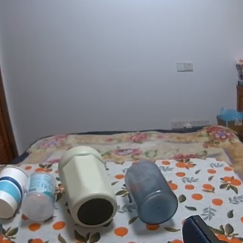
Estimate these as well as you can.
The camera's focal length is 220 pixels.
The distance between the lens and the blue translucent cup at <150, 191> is 30.7 cm.
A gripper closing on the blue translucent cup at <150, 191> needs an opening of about 6.1 cm.
